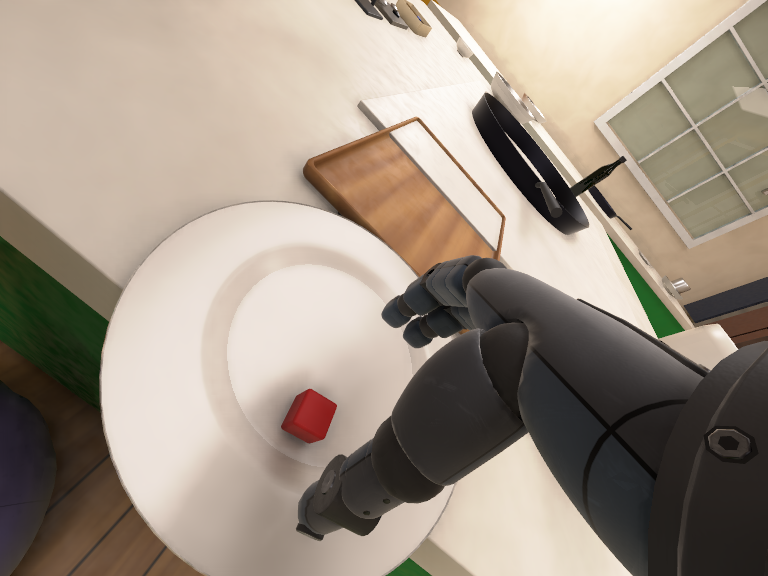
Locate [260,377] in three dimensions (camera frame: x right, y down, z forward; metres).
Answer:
(-0.076, 0.055, 0.181)

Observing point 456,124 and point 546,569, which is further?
point 456,124

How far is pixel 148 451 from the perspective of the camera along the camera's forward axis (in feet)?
0.414

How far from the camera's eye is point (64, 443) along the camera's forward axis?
713mm

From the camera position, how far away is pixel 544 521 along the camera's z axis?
0.283 meters

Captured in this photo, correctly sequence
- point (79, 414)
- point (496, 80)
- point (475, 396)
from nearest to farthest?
point (475, 396), point (79, 414), point (496, 80)

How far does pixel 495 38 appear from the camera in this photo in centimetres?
337.3

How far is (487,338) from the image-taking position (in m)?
0.073

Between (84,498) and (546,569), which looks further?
(84,498)

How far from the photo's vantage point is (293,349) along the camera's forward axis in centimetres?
20.3

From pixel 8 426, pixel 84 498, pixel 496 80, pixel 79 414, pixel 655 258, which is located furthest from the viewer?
pixel 655 258

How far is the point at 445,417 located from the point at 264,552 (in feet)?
0.429

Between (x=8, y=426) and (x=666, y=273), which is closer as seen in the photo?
(x=8, y=426)

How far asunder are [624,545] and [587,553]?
0.386 metres

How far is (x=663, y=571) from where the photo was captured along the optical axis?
0.035m

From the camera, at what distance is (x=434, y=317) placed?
16.4 centimetres

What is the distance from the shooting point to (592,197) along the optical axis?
2970 mm

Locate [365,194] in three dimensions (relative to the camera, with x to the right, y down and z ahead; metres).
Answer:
(-0.022, -0.112, 0.352)

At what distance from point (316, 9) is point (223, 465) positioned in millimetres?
760

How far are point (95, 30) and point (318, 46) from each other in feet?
1.141

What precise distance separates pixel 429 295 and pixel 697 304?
5718 millimetres

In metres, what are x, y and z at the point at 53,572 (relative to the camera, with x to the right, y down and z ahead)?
(-0.696, 0.599, 0.621)

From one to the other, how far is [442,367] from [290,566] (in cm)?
14.0
